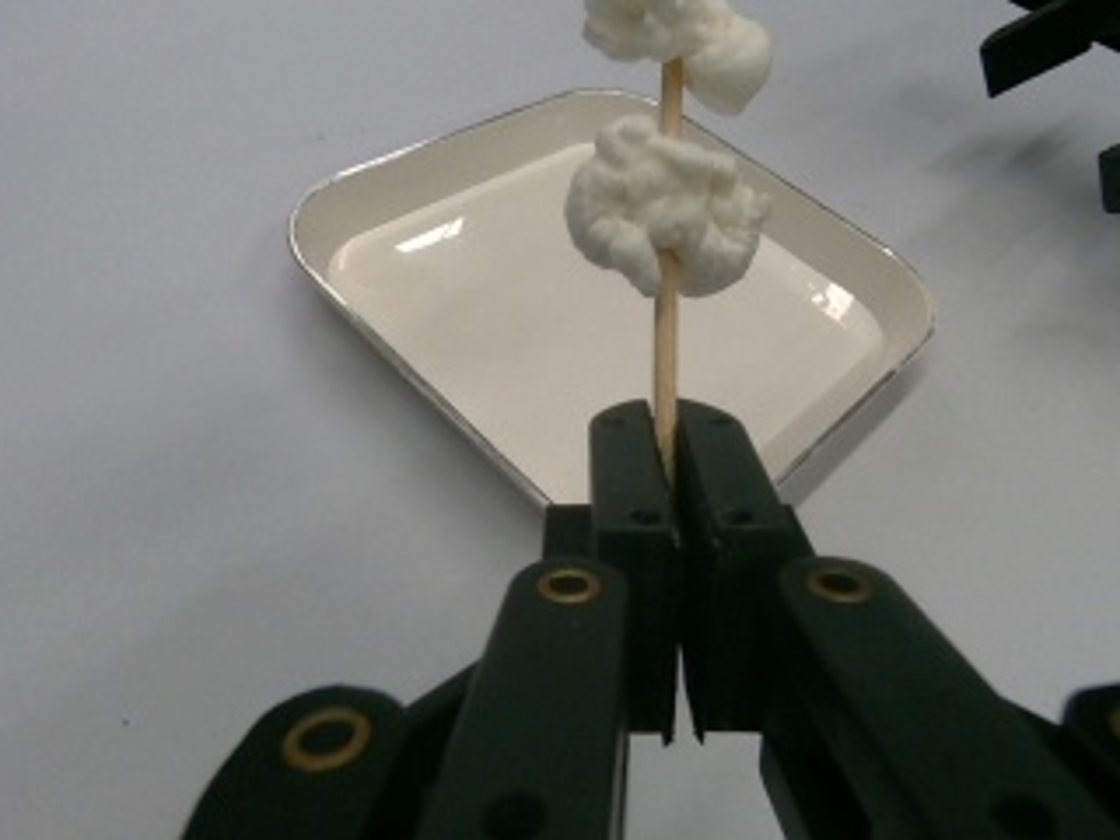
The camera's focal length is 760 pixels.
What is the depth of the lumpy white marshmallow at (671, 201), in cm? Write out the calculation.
Physical span: about 2.0 cm
Opposite edges: (631, 282), (698, 148)
Apparent span = sqrt((698 - 631)^2 + (282 - 148)^2) = 150 px
Depth = focal length * physical span / apparent span = 760 * 2.0 / 150 = 10.1 cm
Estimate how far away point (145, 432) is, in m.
0.18
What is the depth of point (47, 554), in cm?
15.4
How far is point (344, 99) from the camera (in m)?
0.28
